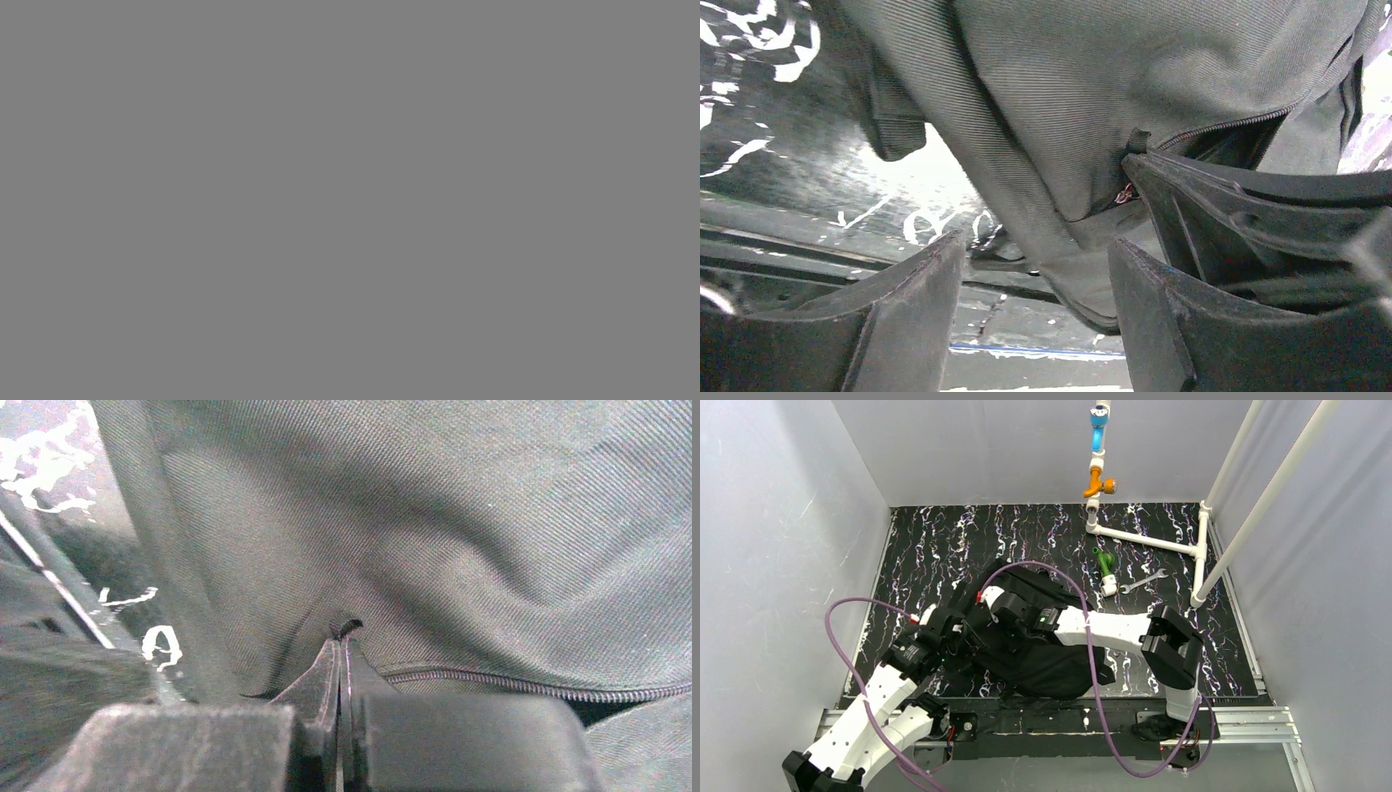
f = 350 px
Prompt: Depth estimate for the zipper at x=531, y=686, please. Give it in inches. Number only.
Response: 5.2

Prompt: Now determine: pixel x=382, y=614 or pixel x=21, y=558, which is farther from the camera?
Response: pixel x=21, y=558

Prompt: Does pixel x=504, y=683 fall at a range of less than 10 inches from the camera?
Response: yep

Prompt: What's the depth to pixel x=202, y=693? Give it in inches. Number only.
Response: 7.1

